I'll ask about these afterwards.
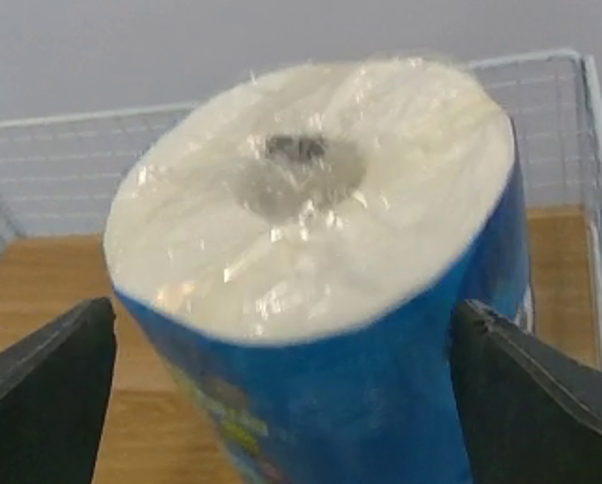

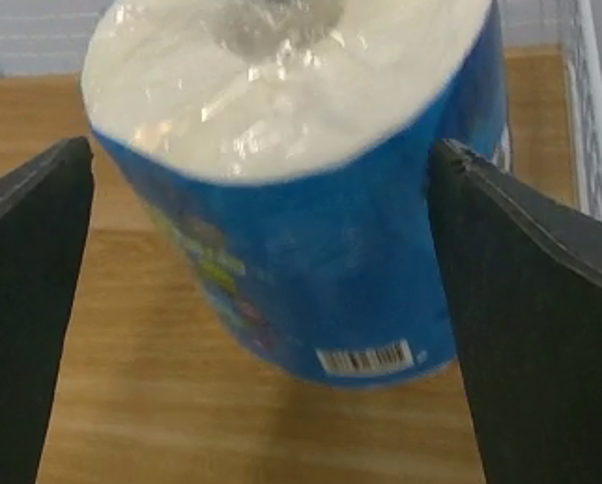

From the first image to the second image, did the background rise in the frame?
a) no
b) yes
b) yes
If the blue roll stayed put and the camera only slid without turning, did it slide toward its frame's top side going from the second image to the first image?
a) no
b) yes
b) yes
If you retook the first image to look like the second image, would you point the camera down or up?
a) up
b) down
b) down
